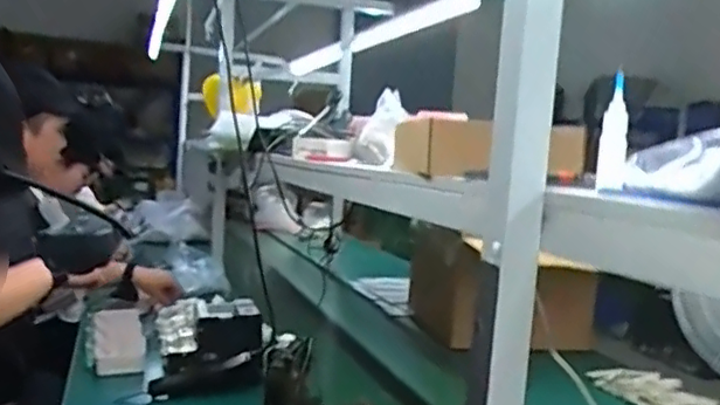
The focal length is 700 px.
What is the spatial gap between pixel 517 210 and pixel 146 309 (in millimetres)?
1304

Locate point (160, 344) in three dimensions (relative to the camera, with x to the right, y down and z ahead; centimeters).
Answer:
(-42.0, 29.9, 147.2)

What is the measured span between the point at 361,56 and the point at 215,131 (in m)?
0.697

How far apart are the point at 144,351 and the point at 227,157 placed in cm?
79.2

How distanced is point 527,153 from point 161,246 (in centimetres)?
211.8

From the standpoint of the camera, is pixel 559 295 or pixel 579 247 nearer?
pixel 579 247

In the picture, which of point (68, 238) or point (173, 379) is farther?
point (173, 379)

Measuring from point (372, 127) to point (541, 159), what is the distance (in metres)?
1.019

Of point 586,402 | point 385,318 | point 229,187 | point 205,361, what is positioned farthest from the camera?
point 229,187

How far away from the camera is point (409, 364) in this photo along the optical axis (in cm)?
199.1

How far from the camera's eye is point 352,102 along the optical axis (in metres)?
2.574

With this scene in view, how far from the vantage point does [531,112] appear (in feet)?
1.991

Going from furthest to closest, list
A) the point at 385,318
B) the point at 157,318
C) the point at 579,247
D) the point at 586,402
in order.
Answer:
the point at 385,318, the point at 157,318, the point at 586,402, the point at 579,247

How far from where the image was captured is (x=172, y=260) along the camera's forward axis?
77.85 inches

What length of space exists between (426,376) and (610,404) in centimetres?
62.3

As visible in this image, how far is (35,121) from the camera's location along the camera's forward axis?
1258mm

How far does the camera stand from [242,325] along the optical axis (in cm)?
135.1

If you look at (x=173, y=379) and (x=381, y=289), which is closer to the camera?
(x=173, y=379)

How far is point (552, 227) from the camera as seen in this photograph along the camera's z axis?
713 mm

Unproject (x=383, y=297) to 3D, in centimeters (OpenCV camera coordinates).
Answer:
(7.4, 29.2, 214.5)

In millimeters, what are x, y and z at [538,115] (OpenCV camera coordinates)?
(156, -76, 610)

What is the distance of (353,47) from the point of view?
2.428 metres

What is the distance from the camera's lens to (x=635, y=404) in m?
1.391
